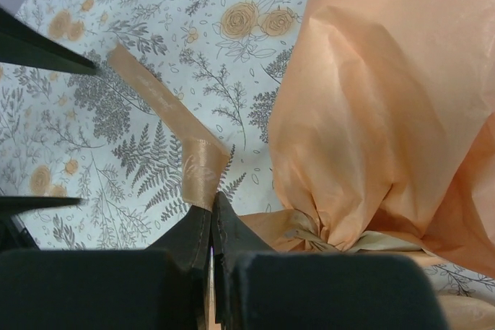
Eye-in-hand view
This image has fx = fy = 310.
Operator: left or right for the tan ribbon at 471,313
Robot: right
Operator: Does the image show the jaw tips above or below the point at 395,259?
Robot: above
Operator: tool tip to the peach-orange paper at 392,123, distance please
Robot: 98 millimeters
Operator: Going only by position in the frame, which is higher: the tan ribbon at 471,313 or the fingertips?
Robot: the fingertips
